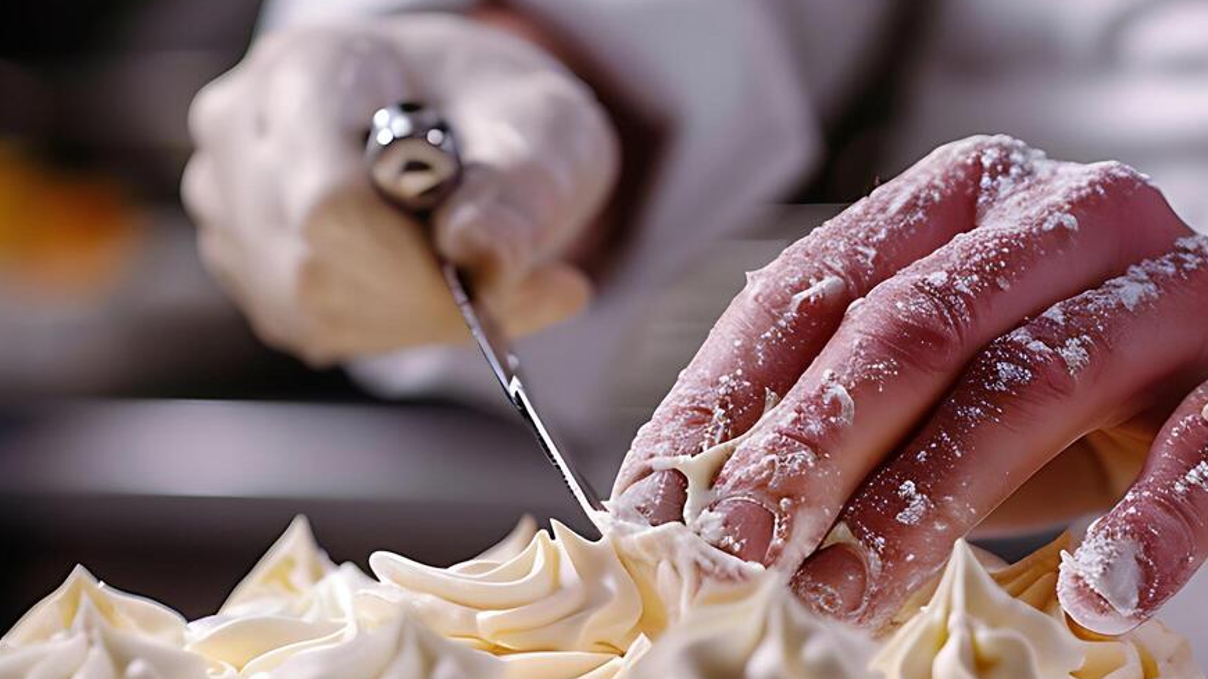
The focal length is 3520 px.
Input: Say whether the stainless steel tool is located less than 100 centimeters from the camera that shot this.
Output: Yes
Input: Say whether the spot at pixel (1089, 102) is located less than 120 centimeters from the camera that shot this.
Output: Yes
Input: Say whether the spot at pixel (729, 182) is located less than 52 centimeters from the camera that shot this.
Output: No
Input: Say whether the spot at pixel (747, 479) is located less than 30 centimeters from the camera that shot this.
Output: No
